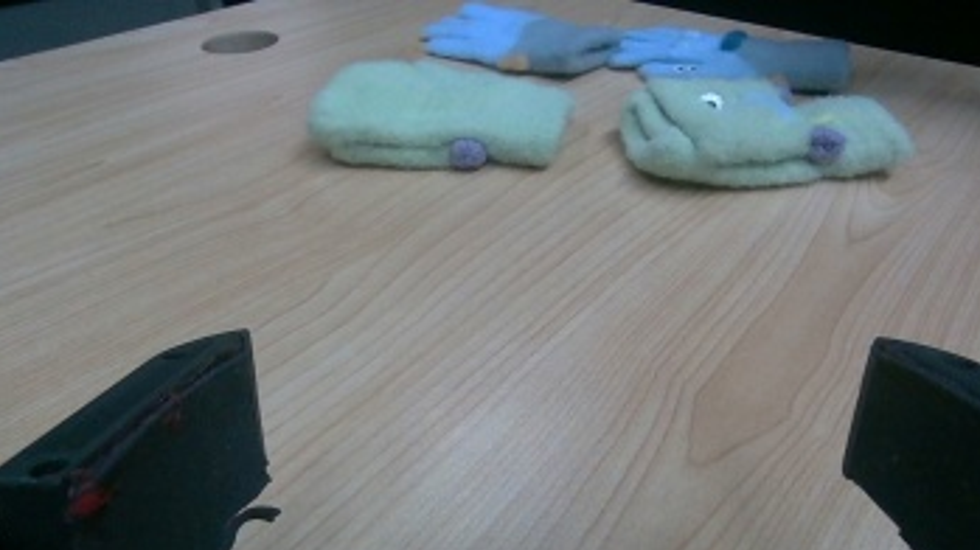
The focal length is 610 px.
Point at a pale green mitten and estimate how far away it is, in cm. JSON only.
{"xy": [714, 133], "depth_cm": 24.1}
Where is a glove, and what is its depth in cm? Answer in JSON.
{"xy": [515, 40], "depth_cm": 36.6}
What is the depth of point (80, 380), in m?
0.173
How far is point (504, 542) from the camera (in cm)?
13.5
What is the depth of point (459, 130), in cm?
26.1
